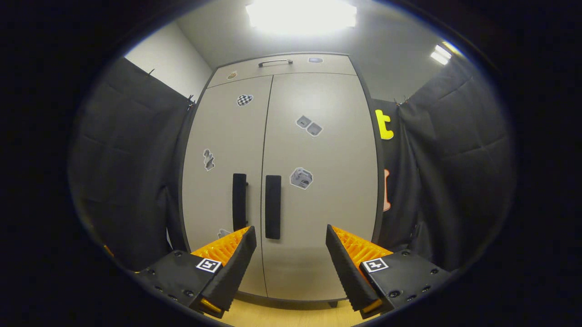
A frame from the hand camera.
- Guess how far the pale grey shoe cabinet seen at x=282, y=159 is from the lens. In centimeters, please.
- 30.3 centimeters.
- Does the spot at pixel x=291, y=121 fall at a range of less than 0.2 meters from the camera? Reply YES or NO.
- NO.
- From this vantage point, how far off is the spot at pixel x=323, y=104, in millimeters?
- 314 millimeters.
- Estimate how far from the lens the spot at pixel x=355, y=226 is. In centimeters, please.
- 25.8 centimeters.
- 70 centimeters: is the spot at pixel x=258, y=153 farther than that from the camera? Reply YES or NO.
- NO.
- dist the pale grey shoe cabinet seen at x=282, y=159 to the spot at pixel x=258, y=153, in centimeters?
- 5.5 centimeters.
